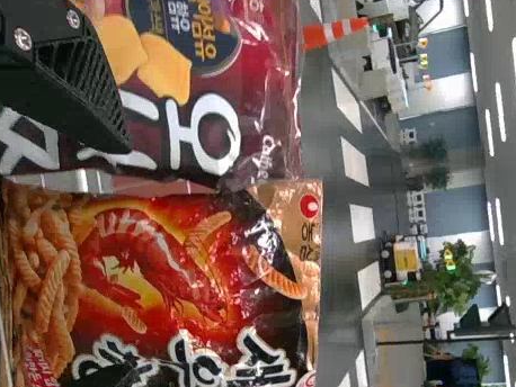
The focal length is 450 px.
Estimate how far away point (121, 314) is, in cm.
25.8
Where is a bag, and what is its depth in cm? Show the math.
Location: (194, 288)
Opposite edges: (1, 303), (317, 304)
Size in the image = √((317 - 1)² + (304 - 303)²) = 316 px
Real size ≈ 19.6 cm
Distance from the camera = focal length × real size / size in the image = 450 × 19.6 / 316 = 27.9 cm
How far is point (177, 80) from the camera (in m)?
0.260
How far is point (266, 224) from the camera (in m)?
0.269
